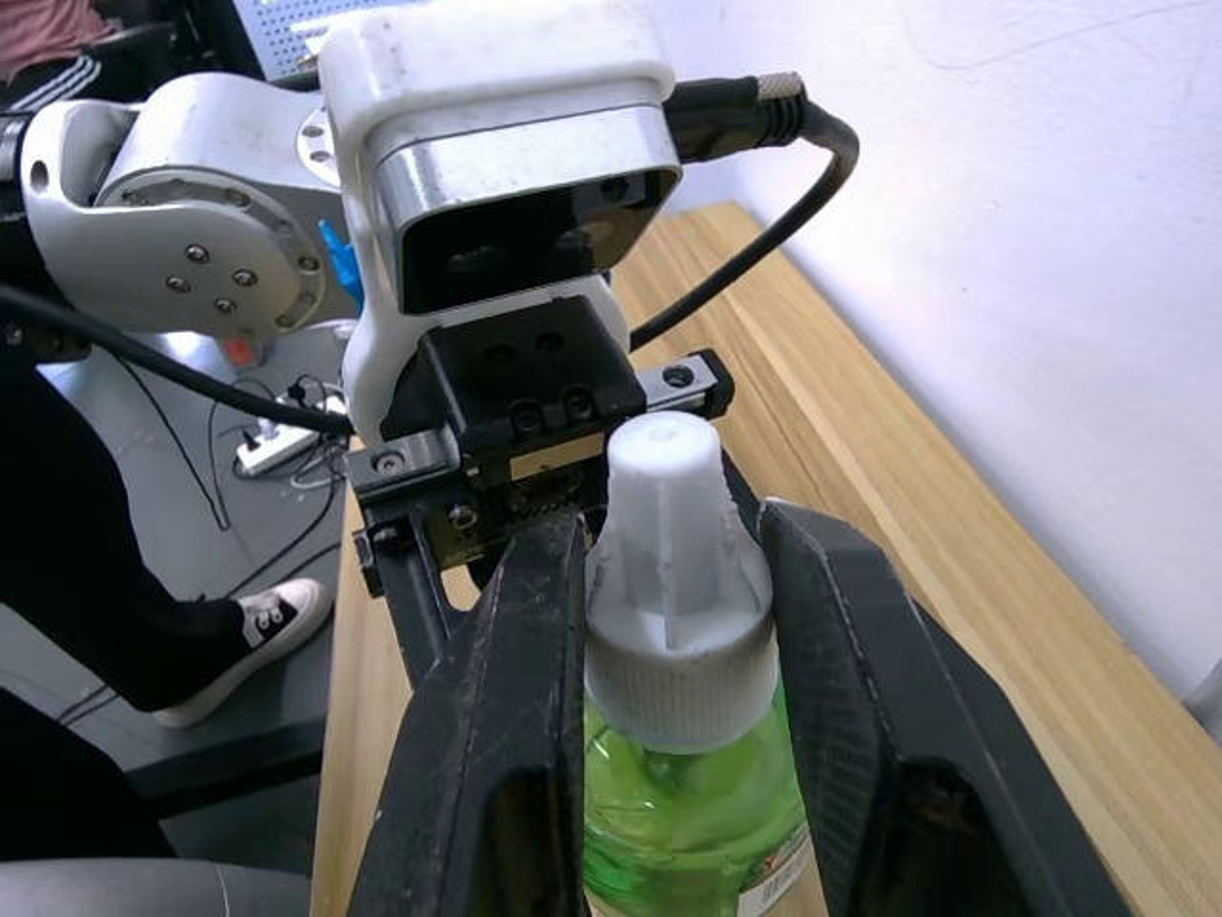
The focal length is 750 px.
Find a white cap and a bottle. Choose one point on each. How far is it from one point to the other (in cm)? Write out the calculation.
White cap: at (680, 650), depth ~ 8.8 cm
Bottle: at (694, 801), depth ~ 10.5 cm
Gap in the image plane ~ 2.6 cm
Depth gap = 10.5 - 8.8 = 1.7 cm
Total distance = sqrt(gap in the image plane**2 + depth gap**2) = sqrt(2.6**2 + 1.7**2) = 3.1 cm
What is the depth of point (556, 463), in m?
0.14
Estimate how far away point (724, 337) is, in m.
0.43
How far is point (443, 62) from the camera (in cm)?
9.0
